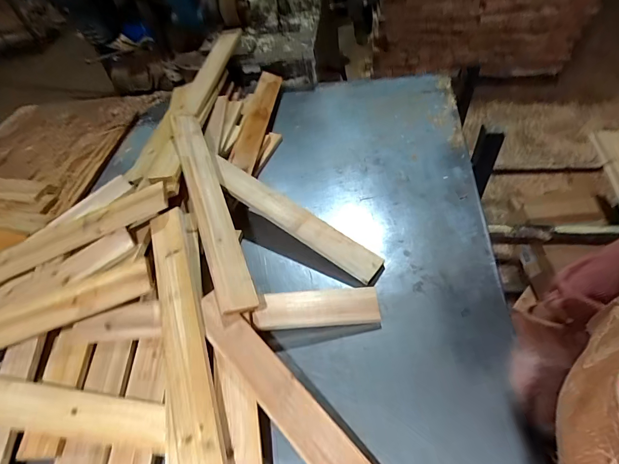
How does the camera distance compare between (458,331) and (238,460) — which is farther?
(458,331)

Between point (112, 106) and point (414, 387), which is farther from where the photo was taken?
point (112, 106)

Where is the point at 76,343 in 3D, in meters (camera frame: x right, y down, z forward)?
(-0.379, 0.183, 0.577)

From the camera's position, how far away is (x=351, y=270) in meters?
0.635

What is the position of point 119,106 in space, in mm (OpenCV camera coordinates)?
(-590, -390, 1102)

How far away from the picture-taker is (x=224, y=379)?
510mm

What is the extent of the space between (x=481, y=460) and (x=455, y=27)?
1655 millimetres

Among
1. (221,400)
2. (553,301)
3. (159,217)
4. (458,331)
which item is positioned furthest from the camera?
(159,217)

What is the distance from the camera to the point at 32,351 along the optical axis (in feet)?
1.812

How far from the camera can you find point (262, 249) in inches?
27.46

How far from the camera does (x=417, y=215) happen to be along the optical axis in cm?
70.2

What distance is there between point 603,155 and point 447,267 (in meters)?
0.690

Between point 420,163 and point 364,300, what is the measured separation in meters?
0.352

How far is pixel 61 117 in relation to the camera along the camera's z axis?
1.094m

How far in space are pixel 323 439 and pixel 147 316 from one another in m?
0.337

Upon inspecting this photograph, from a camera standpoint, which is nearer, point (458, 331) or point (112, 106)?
point (458, 331)

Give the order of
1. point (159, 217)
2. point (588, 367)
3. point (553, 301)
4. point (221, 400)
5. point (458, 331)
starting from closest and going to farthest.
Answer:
point (588, 367), point (553, 301), point (221, 400), point (458, 331), point (159, 217)

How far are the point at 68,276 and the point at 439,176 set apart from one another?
0.723m

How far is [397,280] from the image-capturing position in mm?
627

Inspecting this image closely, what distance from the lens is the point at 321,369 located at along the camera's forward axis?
559 millimetres

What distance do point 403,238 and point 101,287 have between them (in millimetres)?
530

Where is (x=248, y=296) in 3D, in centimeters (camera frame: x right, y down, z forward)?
(-9.6, 10.3, 56.6)

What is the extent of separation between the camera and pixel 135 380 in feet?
1.802
